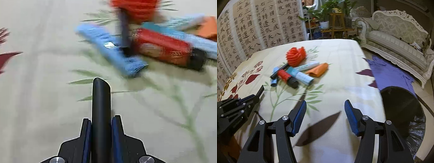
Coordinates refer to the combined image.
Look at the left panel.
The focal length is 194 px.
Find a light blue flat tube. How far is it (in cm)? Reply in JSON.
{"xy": [107, 51], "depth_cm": 17.5}
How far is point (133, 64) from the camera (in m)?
0.160
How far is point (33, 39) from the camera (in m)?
0.203
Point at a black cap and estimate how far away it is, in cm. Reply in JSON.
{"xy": [196, 59], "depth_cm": 15.6}
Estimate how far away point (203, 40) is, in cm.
17.9
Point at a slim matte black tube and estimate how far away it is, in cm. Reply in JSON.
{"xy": [100, 132], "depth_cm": 11.7}
